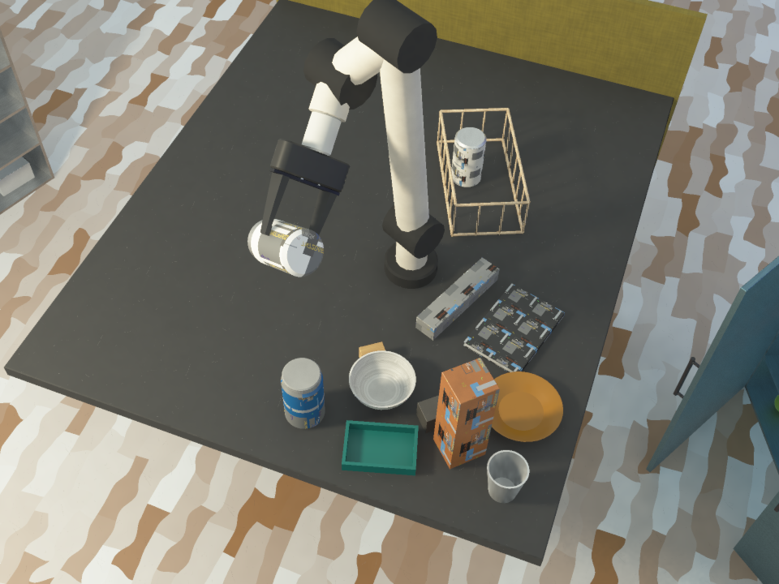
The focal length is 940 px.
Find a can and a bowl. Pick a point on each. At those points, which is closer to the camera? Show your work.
Can: pixel (468, 156), depth: about 197.4 cm
Bowl: pixel (382, 380), depth: about 174.1 cm
Compare the depths: 174.1 < 197.4
Closer: bowl
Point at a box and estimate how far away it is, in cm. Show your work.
Pixel: (465, 412)
Opposite edges: (437, 409), (492, 416)
Size in the image = sqrt((492 - 437)^2 + (416 - 409)^2) = 55 px
Physical size: about 9.1 cm
Distance from the camera = focal length * physical size / size in the image = 940 * 9.1 / 55 = 155.5 cm
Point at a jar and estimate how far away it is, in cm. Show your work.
Pixel: (303, 392)
Opposite edges: (283, 395), (323, 391)
Size in the image = sqrt((323 - 283)^2 + (395 - 391)^2) = 40 px
Physical size: about 6.9 cm
Distance from the camera = focal length * physical size / size in the image = 940 * 6.9 / 40 = 162.2 cm
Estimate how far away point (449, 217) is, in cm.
198.5
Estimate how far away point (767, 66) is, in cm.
363.8
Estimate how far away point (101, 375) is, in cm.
173.6
